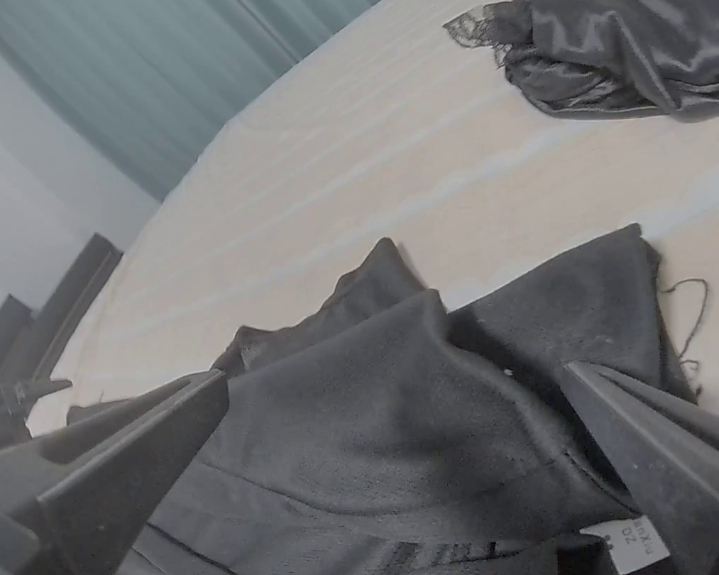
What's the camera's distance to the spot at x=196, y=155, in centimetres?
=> Seen from the camera, the spot at x=196, y=155 lies at a depth of 205.0 cm.
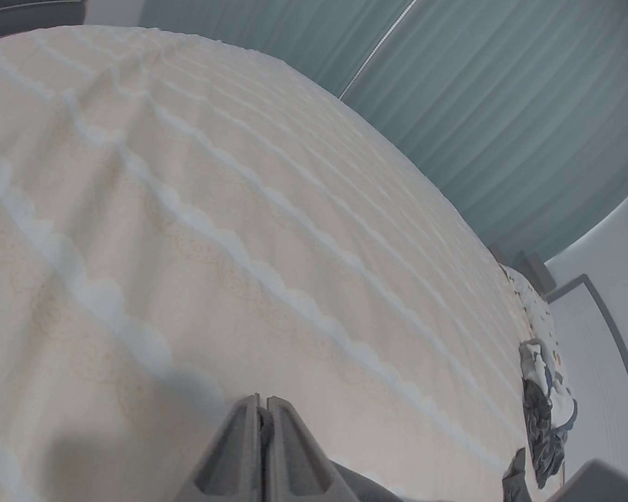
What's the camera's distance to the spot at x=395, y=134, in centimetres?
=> Seen from the camera, the spot at x=395, y=134 lies at a depth of 135.0 cm.
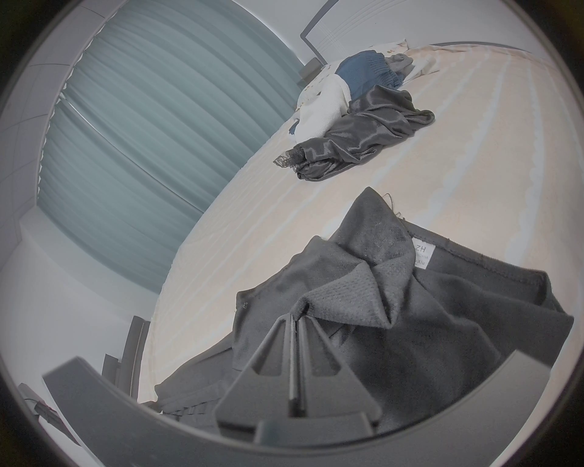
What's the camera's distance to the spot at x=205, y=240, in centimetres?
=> Seen from the camera, the spot at x=205, y=240 lies at a depth of 63.3 cm.
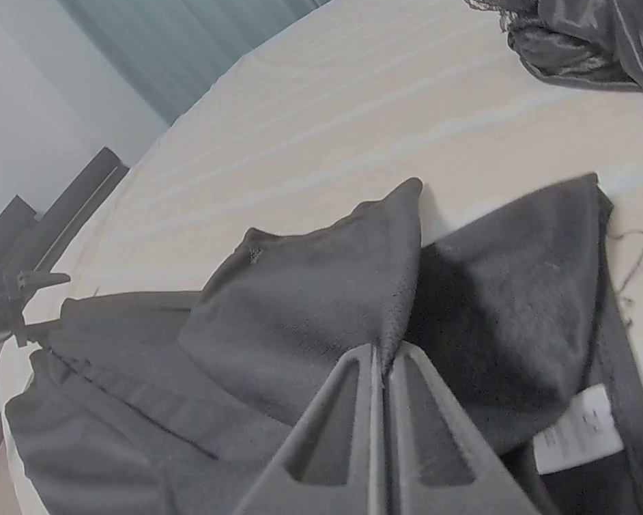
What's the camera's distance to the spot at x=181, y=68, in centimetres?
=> Seen from the camera, the spot at x=181, y=68 lies at a depth of 201.0 cm.
